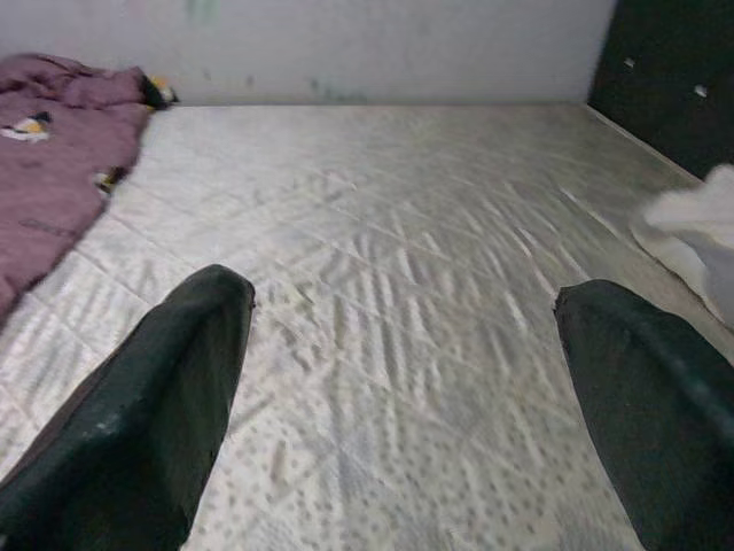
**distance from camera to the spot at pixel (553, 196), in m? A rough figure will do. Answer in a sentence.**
The range from the camera to the spot at pixel (553, 196) is 1.01 m.

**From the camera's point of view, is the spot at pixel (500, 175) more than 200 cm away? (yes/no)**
no

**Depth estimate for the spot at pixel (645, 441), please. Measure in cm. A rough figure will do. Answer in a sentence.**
From the lens, the spot at pixel (645, 441) is about 7 cm away.

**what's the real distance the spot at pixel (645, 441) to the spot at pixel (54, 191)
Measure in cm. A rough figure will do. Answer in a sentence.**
The 3D distance between the spot at pixel (645, 441) and the spot at pixel (54, 191) comes to 108 cm.

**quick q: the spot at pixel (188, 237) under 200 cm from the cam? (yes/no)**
yes

